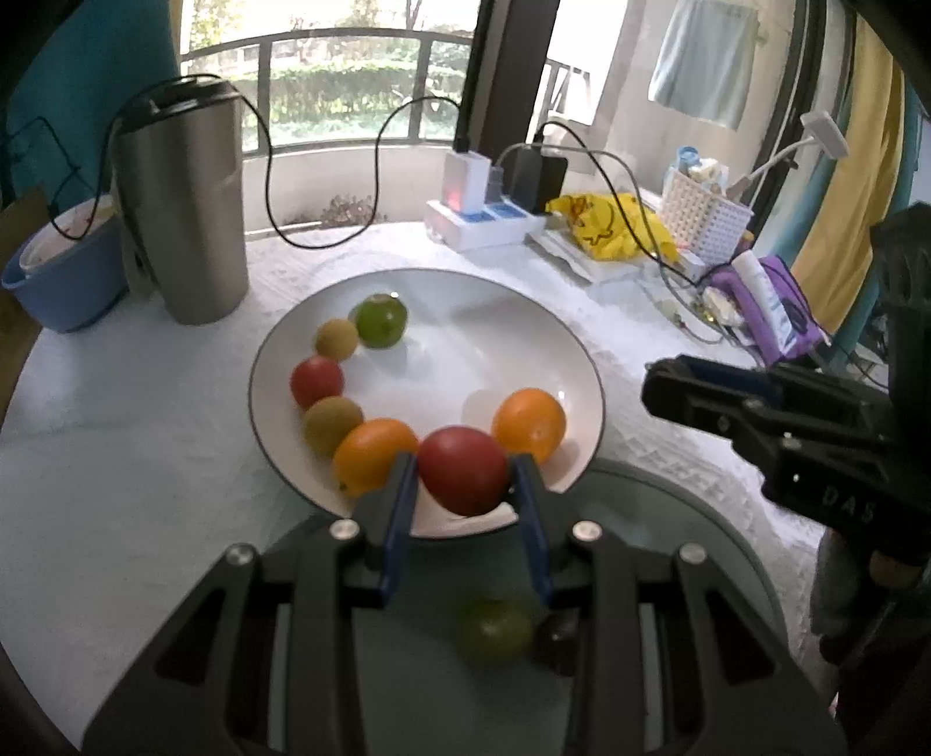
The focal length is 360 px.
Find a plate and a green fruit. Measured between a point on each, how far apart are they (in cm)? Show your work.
Plate: at (476, 342), depth ≈ 22.5 cm
Green fruit: at (379, 316), depth ≈ 19.5 cm
Difference in the image plane ≈ 5.7 cm
Depth difference = 22.5 - 19.5 = 3.0 cm
Distance = √(difference in the image plane² + depth difference²) = √(5.7² + 3.0²) = 6.4 cm
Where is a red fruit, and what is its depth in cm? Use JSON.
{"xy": [315, 379], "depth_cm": 15.6}
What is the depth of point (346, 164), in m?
1.43
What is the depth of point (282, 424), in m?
0.15
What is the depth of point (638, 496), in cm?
17.0
